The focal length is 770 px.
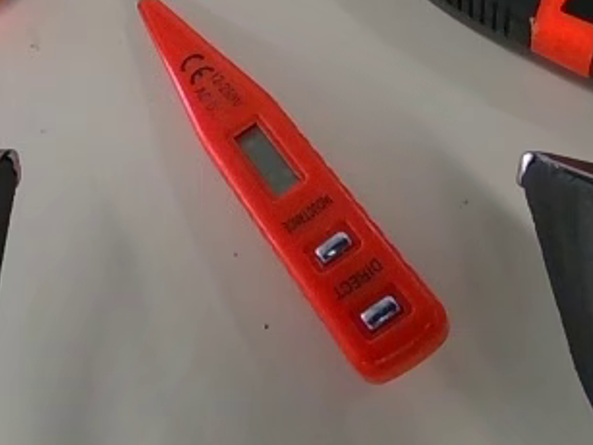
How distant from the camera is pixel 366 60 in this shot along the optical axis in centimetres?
15.6

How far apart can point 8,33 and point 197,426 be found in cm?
10.5

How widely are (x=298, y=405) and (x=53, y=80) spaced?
91 mm

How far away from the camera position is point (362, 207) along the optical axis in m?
0.13

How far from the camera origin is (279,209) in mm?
135

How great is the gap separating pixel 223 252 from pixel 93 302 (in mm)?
26

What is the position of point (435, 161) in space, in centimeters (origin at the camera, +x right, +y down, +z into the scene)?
(2.5, -1.1, 14.5)

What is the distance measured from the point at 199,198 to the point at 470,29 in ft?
0.21

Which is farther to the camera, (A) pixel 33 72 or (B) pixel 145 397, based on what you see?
(A) pixel 33 72

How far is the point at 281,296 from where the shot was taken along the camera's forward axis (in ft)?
0.45

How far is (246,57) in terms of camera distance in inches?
6.35

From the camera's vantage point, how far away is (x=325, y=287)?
12.8 centimetres

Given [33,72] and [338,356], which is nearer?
[338,356]

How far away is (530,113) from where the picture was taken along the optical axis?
0.15m

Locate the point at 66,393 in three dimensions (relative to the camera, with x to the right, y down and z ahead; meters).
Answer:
(-0.041, 0.031, 0.137)

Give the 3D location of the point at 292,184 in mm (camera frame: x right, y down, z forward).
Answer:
(-1, -7, 137)

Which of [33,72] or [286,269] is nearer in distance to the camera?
[286,269]

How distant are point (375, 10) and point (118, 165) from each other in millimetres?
63

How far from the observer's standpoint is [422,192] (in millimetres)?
143

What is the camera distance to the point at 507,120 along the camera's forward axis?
0.15 meters
